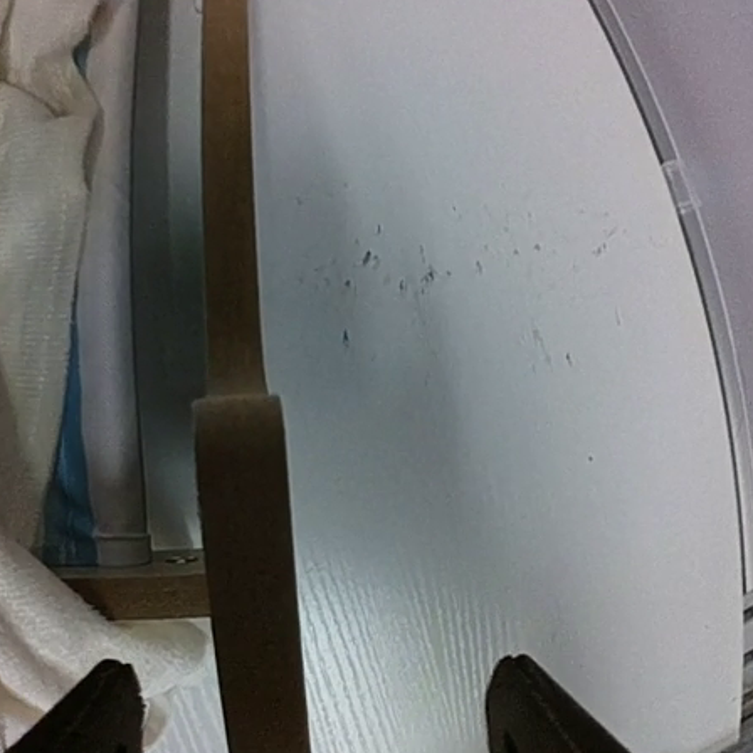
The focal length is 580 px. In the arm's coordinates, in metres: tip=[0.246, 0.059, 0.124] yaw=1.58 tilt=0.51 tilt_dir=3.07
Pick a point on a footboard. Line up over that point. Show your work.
Footboard: pixel (247, 580)
Spot straight below the gripper: (301, 544)
Offset right in the image ≈ -0.013 m
Offset up in the image ≈ 0.017 m (measured in the arm's xy plane; from this camera angle, the point appears below the landing spot)
Image right, in the arm's axes = (cos(yaw), sin(yaw)) = (cos(1.58), sin(1.58)) = (-0.009, 1.000)
Image up, in the arm's axes = (-sin(yaw), cos(yaw)) = (-1.000, -0.009)
Move = offset right × image right + offset up × image up = -0.013 × (-0.009, 1.000) + 0.017 × (-1.000, -0.009) = (-0.017, -0.013) m
New position = tip + move = (0.246, 0.059) + (-0.017, -0.013) = (0.229, 0.046) m
Distance to move = √((-0.017)² + (-0.013)²) = 0.021 m
Lined up before moving (within 0.02 m)? 0.021 ≥ 0.02, so no
